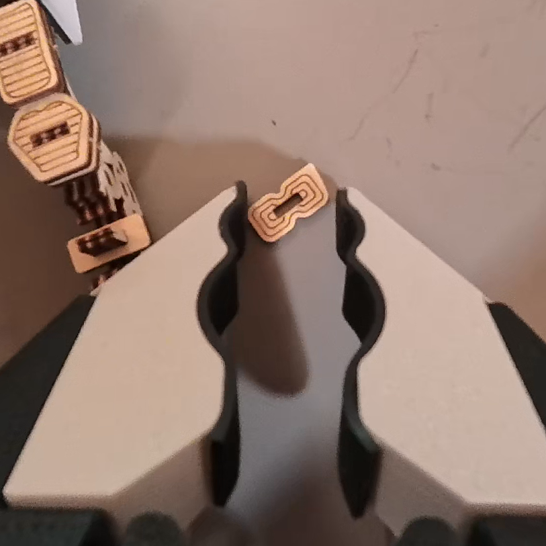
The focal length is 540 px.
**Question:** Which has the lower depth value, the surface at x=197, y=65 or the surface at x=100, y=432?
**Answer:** The surface at x=100, y=432.

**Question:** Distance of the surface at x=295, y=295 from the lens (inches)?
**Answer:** I'd estimate 6.2 in.

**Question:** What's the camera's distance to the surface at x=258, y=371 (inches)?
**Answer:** Looks like 6.2 in.

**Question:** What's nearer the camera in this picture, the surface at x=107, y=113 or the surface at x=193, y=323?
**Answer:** Looks like the surface at x=193, y=323.

